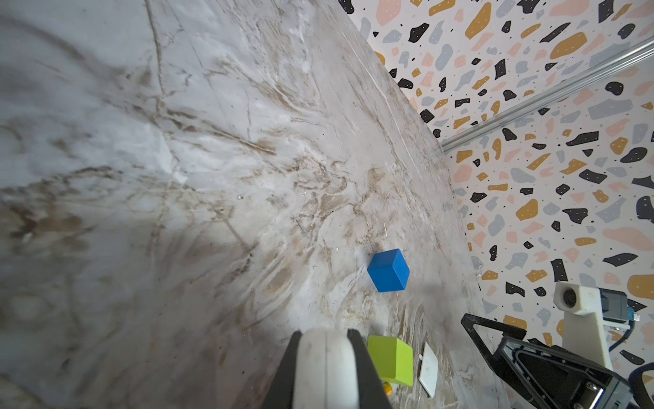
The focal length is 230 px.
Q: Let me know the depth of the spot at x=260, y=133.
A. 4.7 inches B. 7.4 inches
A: B
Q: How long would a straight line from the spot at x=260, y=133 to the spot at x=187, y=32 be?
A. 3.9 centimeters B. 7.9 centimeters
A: B
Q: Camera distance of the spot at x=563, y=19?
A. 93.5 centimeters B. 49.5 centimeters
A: B
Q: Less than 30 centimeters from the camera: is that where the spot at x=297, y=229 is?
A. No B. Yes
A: B
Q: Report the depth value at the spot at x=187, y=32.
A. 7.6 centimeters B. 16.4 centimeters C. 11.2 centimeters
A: B
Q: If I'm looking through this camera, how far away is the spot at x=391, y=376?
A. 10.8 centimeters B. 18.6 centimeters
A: B
